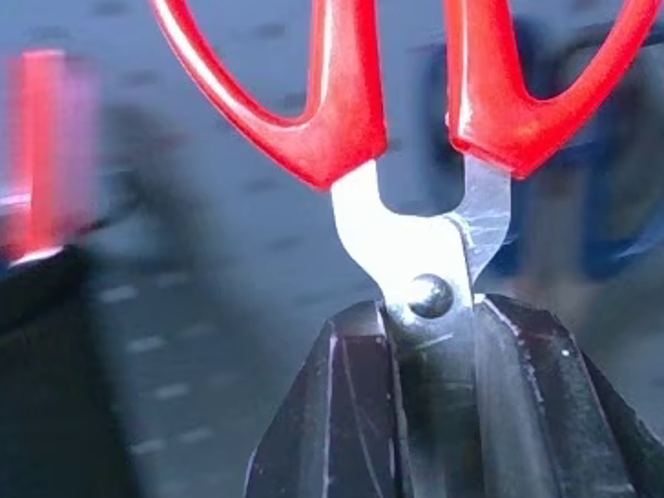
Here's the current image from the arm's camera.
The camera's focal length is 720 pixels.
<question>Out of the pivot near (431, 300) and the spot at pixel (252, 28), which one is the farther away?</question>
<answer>the spot at pixel (252, 28)</answer>
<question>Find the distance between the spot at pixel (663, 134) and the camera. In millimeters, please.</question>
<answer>228 mm</answer>
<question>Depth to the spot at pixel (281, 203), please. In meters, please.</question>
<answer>0.262 m</answer>
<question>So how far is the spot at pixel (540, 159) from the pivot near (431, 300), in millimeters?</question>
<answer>25 mm</answer>
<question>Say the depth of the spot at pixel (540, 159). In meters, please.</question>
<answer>0.099 m</answer>
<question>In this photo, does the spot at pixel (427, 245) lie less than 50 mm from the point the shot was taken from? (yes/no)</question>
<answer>no</answer>
